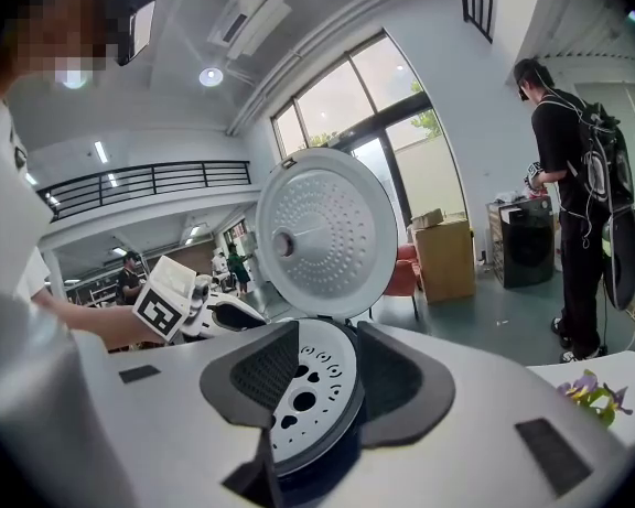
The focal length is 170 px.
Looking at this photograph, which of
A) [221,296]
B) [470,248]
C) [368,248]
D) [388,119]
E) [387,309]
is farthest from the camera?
[388,119]

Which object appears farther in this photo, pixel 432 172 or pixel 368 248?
pixel 432 172

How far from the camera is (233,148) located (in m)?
4.07

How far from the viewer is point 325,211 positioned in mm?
230

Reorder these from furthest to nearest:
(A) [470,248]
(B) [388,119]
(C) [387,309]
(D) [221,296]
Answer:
1. (B) [388,119]
2. (C) [387,309]
3. (A) [470,248]
4. (D) [221,296]

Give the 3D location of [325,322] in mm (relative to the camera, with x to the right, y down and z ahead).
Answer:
(12, 104, 246)

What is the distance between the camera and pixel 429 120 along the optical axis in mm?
1781

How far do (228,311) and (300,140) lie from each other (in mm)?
4189

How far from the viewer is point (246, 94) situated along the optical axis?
10.738 ft

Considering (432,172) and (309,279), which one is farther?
(432,172)

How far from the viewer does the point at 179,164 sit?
3.06 m

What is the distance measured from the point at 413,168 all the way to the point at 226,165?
4.53m

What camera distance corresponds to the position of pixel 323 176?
21.0cm

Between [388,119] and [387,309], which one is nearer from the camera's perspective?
[387,309]

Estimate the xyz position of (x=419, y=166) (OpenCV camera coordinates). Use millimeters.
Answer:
(1616, -1372, 2170)

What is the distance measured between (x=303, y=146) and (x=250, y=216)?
2.77 m

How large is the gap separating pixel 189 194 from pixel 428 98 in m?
4.85

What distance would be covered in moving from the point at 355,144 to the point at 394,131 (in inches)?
29.03

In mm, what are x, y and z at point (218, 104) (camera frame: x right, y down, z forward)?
(-2999, -4319, 3428)

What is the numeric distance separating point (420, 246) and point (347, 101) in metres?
3.04

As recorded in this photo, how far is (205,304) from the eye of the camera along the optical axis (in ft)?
0.77

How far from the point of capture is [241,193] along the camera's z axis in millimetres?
4041

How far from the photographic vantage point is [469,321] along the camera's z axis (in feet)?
3.49
